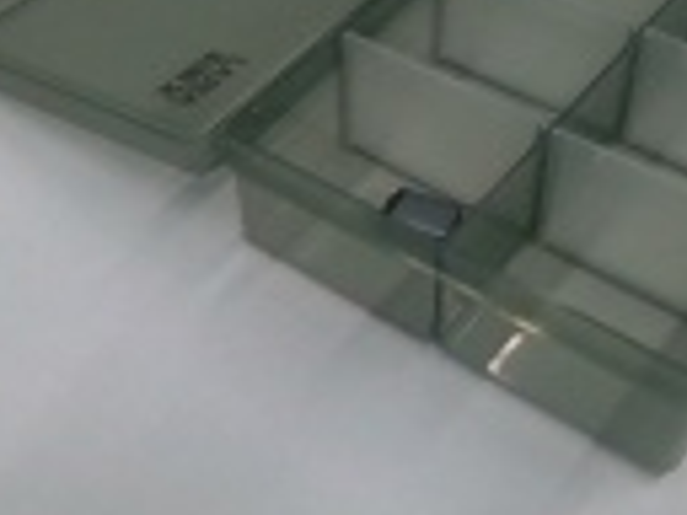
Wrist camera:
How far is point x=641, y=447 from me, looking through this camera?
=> About 269 mm.
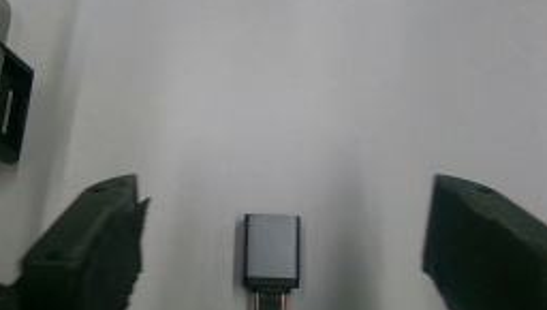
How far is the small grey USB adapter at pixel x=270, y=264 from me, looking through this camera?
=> About 115 mm.
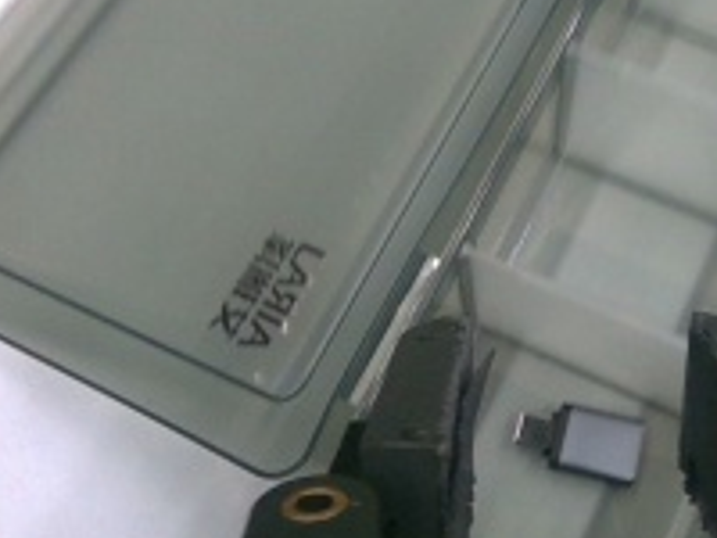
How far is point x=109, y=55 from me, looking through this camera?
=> About 223 mm.
